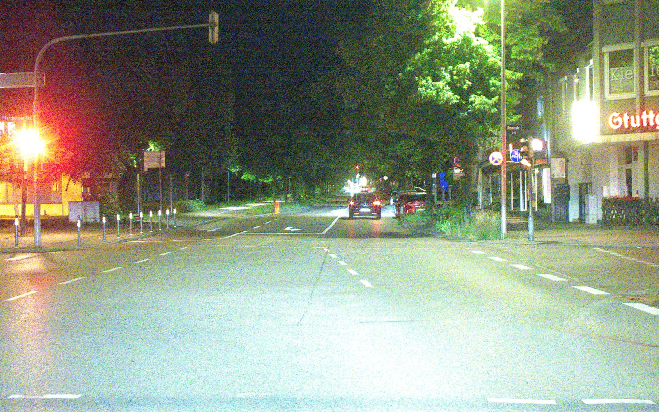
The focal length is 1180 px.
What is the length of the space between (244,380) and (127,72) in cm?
4962

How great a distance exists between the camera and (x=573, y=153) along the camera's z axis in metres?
51.2

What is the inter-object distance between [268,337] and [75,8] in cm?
5036

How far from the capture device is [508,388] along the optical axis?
9.18 meters

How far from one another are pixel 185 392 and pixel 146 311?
234 inches

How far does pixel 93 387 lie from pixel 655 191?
35.6m

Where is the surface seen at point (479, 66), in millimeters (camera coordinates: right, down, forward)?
(5002, -4407, 38657)

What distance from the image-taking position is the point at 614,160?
47.1 m

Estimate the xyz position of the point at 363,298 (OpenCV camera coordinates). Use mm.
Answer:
(510, 1367, 16698)

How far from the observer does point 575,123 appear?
4953 centimetres

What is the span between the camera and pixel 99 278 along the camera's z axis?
20.3m

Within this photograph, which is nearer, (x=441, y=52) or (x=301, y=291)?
(x=301, y=291)

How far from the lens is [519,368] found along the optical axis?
33.5ft

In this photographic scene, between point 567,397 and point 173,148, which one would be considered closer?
point 567,397

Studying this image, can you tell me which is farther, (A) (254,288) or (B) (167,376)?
(A) (254,288)

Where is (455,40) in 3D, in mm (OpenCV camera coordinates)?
(4168, -5208, 38162)

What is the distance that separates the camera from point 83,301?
52.0 feet

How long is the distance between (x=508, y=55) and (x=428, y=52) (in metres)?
3.74

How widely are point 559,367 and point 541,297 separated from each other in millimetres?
7072

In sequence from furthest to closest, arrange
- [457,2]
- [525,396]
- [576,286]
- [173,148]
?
[173,148] > [457,2] > [576,286] > [525,396]

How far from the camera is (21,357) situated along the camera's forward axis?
10.7 meters

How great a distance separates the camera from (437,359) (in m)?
10.7

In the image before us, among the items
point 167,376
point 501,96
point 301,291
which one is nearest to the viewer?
point 167,376
